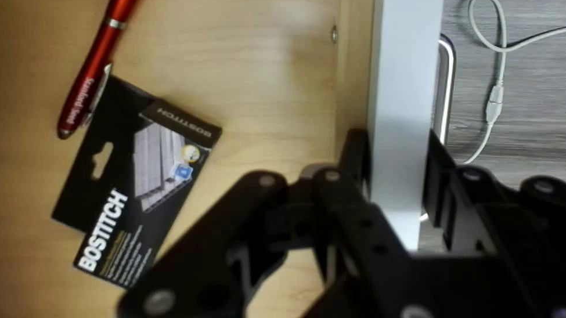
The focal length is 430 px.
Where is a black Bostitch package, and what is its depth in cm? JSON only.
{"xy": [120, 206], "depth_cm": 26.5}
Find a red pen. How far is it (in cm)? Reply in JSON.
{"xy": [84, 96], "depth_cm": 24.8}
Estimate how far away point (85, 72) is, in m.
0.244
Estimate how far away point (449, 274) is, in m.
0.090
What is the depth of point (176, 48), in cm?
24.4
